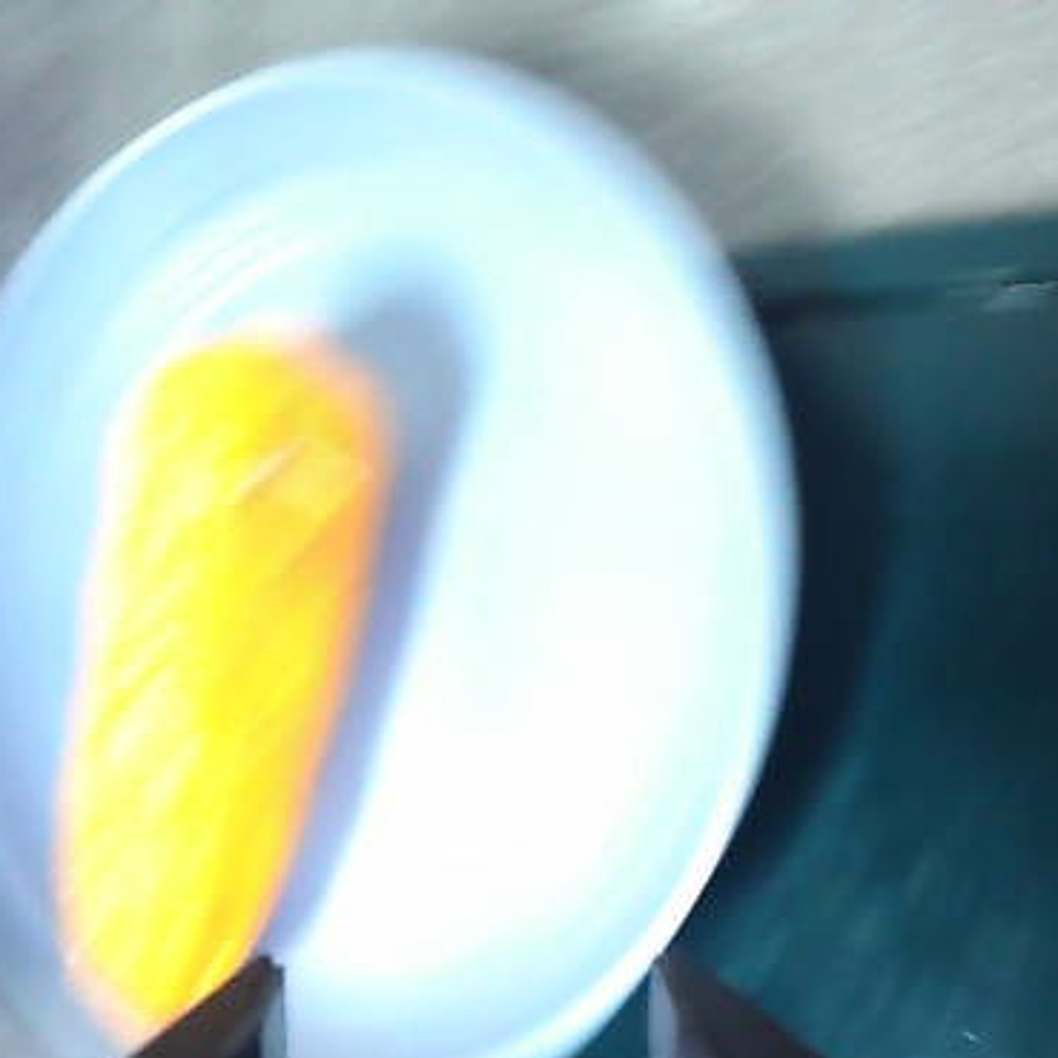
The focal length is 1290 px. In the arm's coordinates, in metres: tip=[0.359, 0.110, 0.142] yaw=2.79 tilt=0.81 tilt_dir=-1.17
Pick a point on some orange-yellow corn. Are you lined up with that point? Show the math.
Orange-yellow corn: pixel (248, 471)
Spot straight below the gripper: (845, 970)
Error right in the picture ≈ -0.079 m
Error up in the picture ≈ 0.081 m
Picture right, in the arm's axes = (cos(yaw), sin(yaw)) = (cos(2.79), sin(2.79)) = (-0.939, 0.344)
Picture up, in the arm's axes = (-sin(yaw), cos(yaw)) = (-0.344, -0.939)
Move = error right × picture right + error up × picture up = -0.079 × (-0.939, 0.344) + 0.081 × (-0.344, -0.939) = (0.046, -0.103) m
New position = tip + move = (0.359, 0.110) + (0.046, -0.103) = (0.405, 0.007) m
Distance to move = √(0.046² + (-0.103)²) = 0.113 m
Lined up (within 0.02 m)? 0.113 ≥ 0.02, so no
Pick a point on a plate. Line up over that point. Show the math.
Plate: pixel (546, 752)
Spot straight below the gripper: (845, 970)
Error right in the picture ≈ -0.051 m
Error up in the picture ≈ 0.037 m
Picture right, in the arm's axes = (cos(yaw), sin(yaw)) = (cos(2.79), sin(2.79)) = (-0.939, 0.344)
Picture up, in the arm's axes = (-sin(yaw), cos(yaw)) = (-0.344, -0.939)
Move = error right × picture right + error up × picture up = -0.051 × (-0.939, 0.344) + 0.037 × (-0.344, -0.939) = (0.035, -0.052) m
New position = tip + move = (0.359, 0.110) + (0.035, -0.052) = (0.394, 0.058) m
Distance to move = √(0.035² + (-0.052)²) = 0.063 m
Lined up to begin with (within 0.02 m)? 0.063 ≥ 0.02, so no
